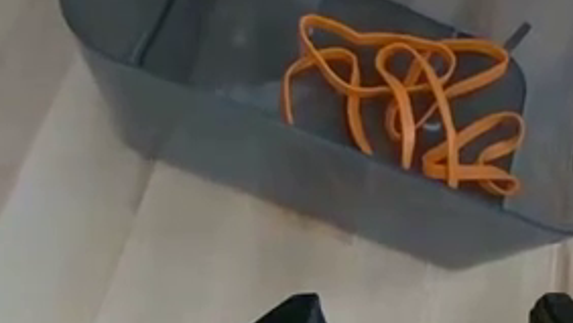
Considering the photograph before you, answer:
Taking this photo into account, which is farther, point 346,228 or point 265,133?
point 346,228

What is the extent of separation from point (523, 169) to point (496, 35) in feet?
0.235

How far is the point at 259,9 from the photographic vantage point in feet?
1.042

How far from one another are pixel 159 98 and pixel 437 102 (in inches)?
5.20

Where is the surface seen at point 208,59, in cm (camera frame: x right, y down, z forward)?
(-3.3, -4.4, 30.3)

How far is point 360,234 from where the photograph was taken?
0.916 feet

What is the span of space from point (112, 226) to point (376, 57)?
0.447ft

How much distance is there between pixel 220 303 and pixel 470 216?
10.5 centimetres

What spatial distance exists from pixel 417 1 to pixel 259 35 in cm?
8.2

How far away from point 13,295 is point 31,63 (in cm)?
9.6

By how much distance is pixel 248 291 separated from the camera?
0.265 meters

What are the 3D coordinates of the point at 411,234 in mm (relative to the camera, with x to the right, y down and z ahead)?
(50, 29, 259)

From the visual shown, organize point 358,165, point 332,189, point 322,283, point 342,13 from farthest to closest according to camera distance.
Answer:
point 342,13 > point 322,283 > point 332,189 > point 358,165

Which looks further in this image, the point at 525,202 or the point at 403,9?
the point at 403,9

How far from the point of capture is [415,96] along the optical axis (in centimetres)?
30.2

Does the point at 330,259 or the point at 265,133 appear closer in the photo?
the point at 265,133

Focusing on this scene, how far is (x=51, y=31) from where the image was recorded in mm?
297

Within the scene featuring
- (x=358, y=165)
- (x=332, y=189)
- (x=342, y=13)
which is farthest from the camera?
(x=342, y=13)

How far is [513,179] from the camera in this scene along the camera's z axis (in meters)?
0.292

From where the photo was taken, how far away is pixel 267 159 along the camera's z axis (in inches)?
9.33

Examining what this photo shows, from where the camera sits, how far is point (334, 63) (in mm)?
308

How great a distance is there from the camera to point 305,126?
0.968 feet

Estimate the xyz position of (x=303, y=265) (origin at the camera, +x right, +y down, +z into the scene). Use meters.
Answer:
(0.008, 0.043, 0.273)
